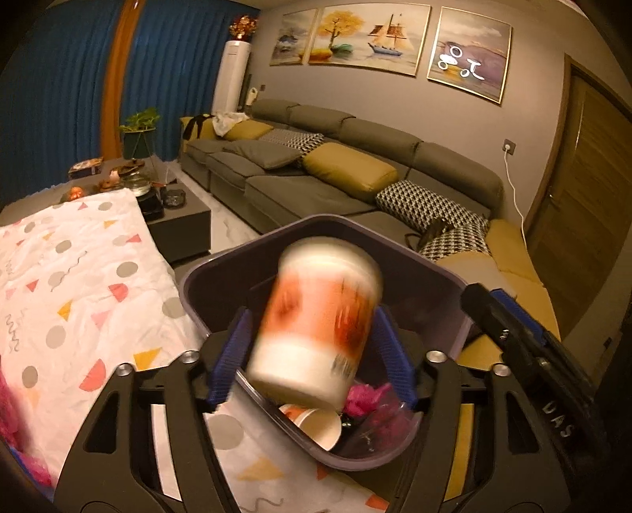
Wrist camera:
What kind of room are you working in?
I am in a living room with a long sofa, blue curtains and framed pictures on the wall.

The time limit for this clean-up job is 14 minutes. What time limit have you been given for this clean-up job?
14 minutes

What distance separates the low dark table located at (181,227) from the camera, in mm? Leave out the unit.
849

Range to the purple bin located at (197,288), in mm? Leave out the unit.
212

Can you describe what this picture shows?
A gripper has a white and orange paper cup over a dark purplish bin with some rubbish in it, beside a patterned cloth, with a grey and yellow sofa behind.

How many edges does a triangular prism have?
A triangular prism has nine edges.

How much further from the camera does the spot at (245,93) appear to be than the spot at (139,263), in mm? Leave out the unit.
2417

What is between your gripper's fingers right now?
A white paper cup with an orange design is between my gripper's fingers.

